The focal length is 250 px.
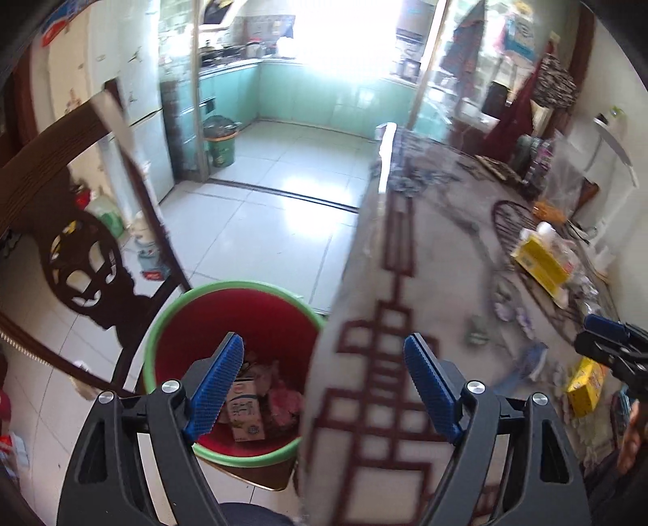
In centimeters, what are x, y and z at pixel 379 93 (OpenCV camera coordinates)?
(54.7, -179.6, 198.2)

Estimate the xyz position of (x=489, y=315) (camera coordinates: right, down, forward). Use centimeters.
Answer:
(21.1, 5.5, 26.6)

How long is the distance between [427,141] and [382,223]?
1.594 ft

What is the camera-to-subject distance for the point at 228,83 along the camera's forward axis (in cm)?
157.8

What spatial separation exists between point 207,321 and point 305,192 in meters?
1.41

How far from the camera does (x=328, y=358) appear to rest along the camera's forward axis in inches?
8.81

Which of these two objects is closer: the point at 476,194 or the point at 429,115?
the point at 476,194

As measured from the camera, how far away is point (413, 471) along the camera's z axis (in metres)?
0.15

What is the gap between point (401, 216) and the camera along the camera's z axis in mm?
354

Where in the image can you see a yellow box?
(583,384)

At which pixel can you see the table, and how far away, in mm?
(405, 283), 277 mm

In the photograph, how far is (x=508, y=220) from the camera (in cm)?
43.2

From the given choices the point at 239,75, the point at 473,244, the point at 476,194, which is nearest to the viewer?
the point at 473,244

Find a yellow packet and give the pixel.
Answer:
(539, 259)

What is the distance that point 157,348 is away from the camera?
256 mm

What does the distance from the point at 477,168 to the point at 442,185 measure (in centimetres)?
27.0

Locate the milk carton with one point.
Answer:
[245, 413]

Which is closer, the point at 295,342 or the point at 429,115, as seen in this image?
the point at 295,342

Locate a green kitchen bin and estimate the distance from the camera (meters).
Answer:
[221,142], 1.539 meters

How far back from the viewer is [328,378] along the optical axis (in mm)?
208

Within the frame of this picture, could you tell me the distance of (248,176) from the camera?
165.5 centimetres

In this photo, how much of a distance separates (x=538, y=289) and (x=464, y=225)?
18.3cm
